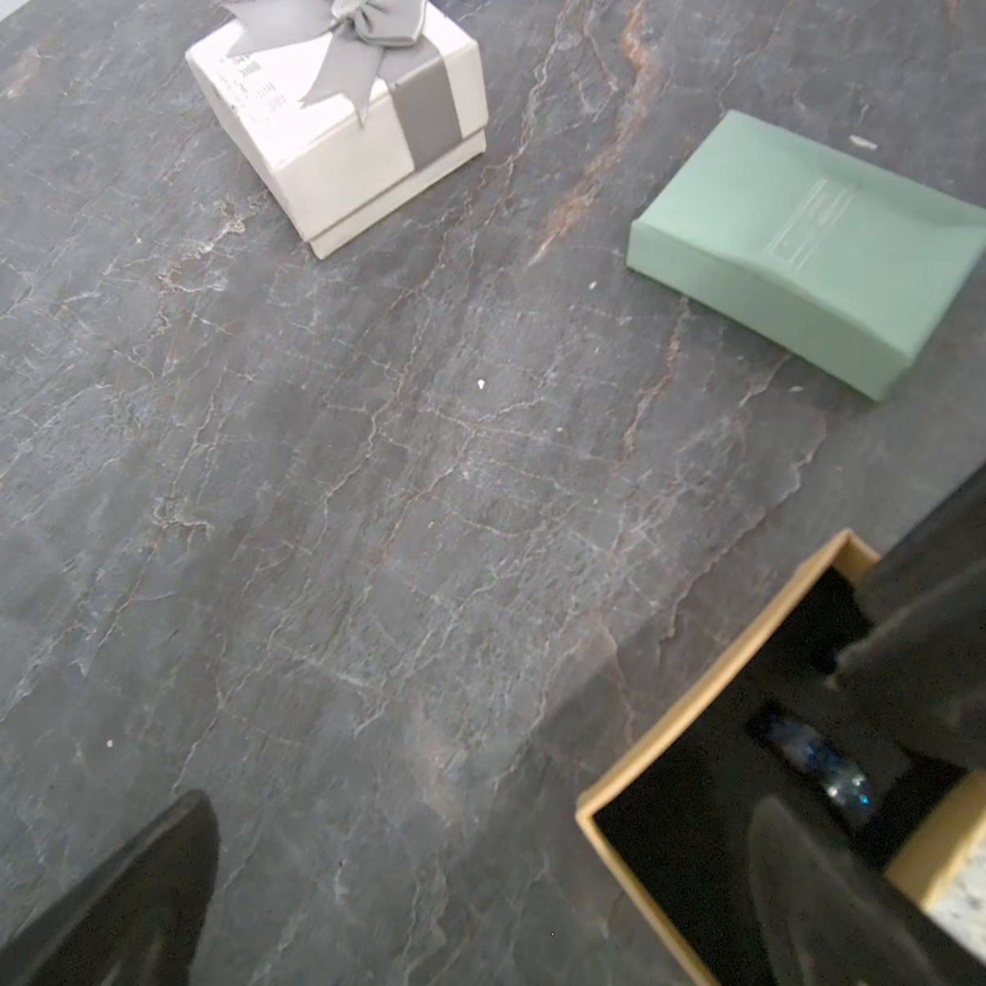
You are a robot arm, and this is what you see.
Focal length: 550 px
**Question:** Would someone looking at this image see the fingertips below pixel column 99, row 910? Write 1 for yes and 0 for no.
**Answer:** 0.

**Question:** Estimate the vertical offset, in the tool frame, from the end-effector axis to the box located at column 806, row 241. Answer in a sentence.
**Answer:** The TCP, moving up or down in the gripper's own frame to center on the box located at column 806, row 241, needs to go 7.8 cm up.

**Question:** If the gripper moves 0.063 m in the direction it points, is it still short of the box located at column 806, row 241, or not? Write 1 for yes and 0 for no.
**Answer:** 1

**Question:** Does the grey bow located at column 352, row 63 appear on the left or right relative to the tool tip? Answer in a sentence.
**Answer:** To center on the grey bow located at column 352, row 63, the arm must translate left.

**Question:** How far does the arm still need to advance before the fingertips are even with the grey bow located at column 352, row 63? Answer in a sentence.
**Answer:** The remaining forward travel before the fingers are even with the grey bow located at column 352, row 63 is 14.9 cm.

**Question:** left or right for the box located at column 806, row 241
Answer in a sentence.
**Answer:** The side of the gripper that the box located at column 806, row 241 is on is the right.

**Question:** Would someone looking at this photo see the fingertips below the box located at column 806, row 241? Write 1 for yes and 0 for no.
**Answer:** 1.

